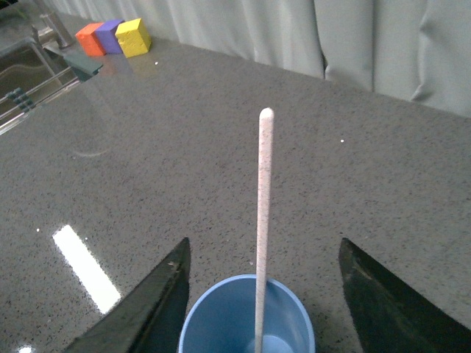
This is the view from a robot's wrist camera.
**Question:** Width of the yellow cube @ (x=131, y=33) please. In cm, please.
**Answer:** Around 7.3cm, I'd say.

